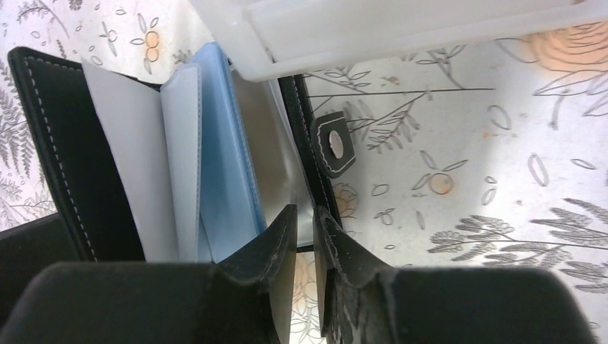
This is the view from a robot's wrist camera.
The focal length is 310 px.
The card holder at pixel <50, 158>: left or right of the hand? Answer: Left.
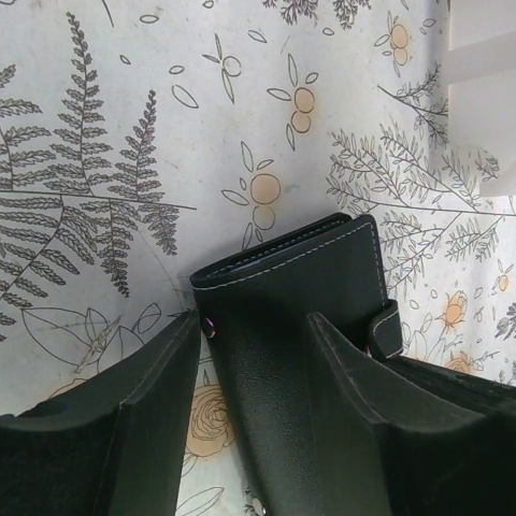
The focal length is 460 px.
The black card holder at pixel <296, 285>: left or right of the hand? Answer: Right.
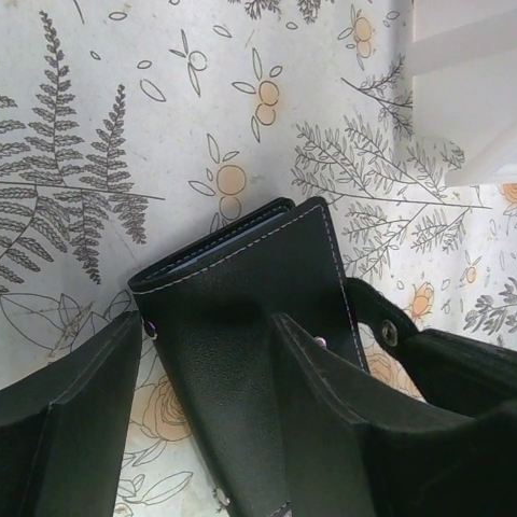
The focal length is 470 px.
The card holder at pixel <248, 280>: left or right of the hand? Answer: Right.
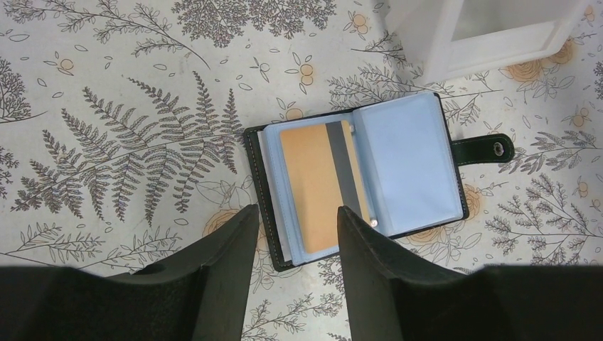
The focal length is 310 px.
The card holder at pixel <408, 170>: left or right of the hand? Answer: Right.
